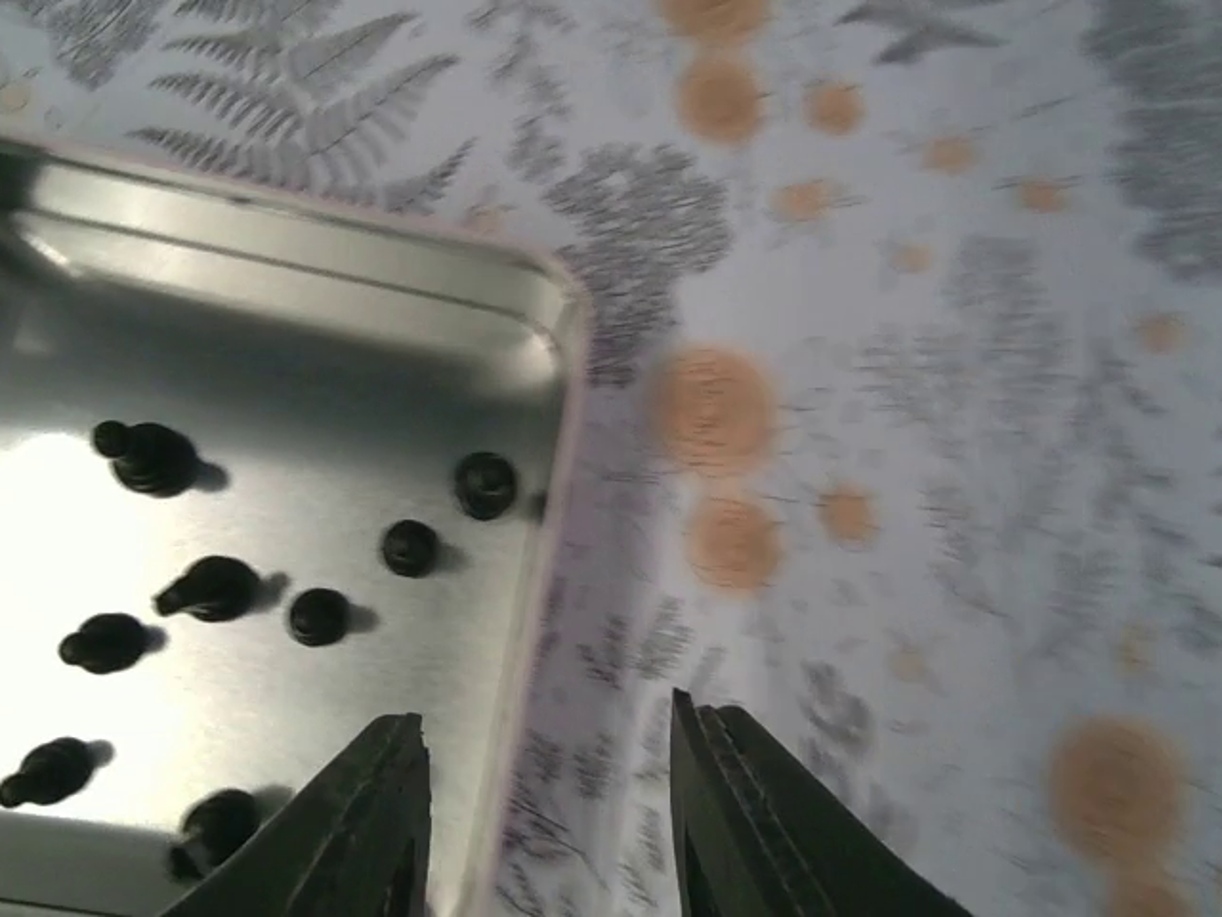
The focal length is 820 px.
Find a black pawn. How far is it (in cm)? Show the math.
Pixel: (151, 453)
Edge pixels: (143, 491), (147, 422)
Apparent size = √((147 - 143)² + (491 - 422)²) = 69 px
Real size ≈ 1.8 cm
Distance from the camera = focal length × real size / apparent size = 820 × 1.8 / 69 = 21.4 cm
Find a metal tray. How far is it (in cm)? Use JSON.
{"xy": [10, 287], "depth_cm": 22.9}
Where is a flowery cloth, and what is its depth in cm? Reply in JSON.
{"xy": [949, 228], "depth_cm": 27.5}
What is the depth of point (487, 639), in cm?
23.3
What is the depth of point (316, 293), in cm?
24.0
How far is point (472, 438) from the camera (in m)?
0.240
